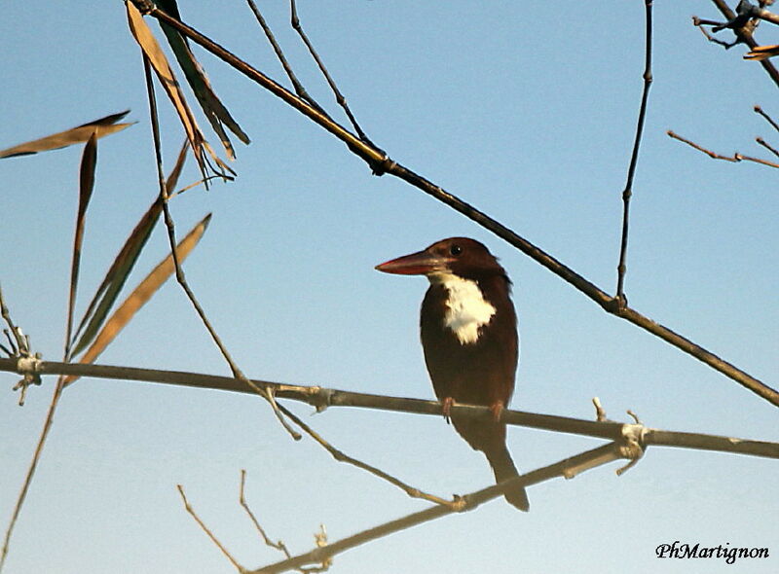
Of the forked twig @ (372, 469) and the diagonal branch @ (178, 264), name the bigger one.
The diagonal branch

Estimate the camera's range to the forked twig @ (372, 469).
About 1102 mm

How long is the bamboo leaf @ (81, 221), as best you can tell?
About 190 mm

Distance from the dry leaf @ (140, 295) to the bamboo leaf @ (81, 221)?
About 82 mm

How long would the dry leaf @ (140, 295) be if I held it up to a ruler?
About 187 mm

